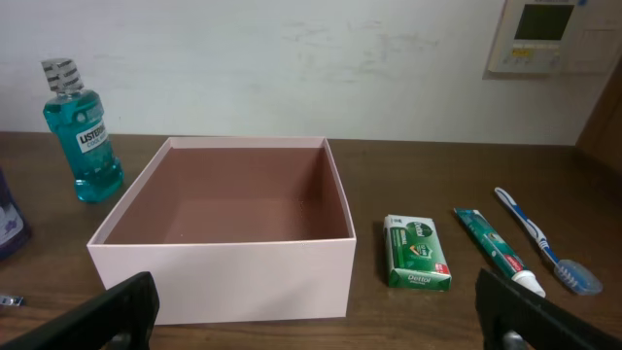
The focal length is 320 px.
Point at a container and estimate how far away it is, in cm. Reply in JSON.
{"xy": [321, 306], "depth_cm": 26.6}
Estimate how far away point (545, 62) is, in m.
0.55
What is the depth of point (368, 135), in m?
0.63
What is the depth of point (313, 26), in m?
0.53
